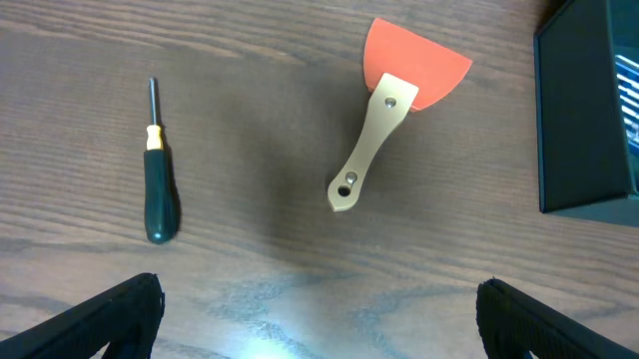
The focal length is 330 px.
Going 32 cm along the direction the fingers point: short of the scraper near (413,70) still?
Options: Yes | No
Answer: No
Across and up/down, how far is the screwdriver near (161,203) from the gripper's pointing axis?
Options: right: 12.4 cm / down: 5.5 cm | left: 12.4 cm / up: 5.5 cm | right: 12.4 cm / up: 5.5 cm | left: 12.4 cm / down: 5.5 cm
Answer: left: 12.4 cm / down: 5.5 cm
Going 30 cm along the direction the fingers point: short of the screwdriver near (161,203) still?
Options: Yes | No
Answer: No
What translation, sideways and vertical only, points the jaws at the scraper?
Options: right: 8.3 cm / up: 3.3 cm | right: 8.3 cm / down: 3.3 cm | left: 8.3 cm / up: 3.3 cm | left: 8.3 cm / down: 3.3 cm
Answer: right: 8.3 cm / up: 3.3 cm
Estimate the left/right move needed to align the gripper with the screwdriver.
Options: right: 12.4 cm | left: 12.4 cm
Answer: left: 12.4 cm
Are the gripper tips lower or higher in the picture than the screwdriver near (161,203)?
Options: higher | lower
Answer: lower
